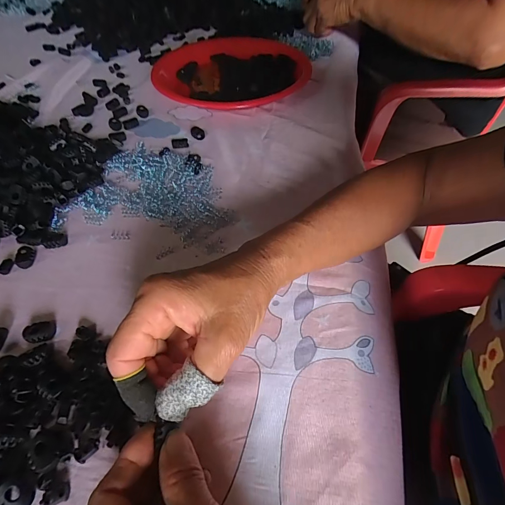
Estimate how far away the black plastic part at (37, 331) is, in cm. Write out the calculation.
Edges: (22, 335), (56, 328)
Real size: about 2.9 cm
Apparent size = sqrt((56 - 22)^2 + (335 - 328)^2) = 35 px
Focal length: about 320 px
Depth = focal length * real size / apparent size = 320 * 2.9 / 35 = 26.5 cm
